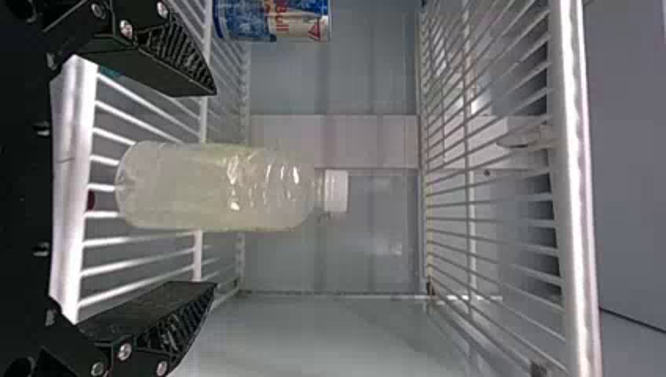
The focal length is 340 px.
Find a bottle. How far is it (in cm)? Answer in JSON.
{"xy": [214, 187], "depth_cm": 21.3}
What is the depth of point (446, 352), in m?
0.295
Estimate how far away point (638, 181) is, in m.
0.372
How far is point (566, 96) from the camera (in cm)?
19.2
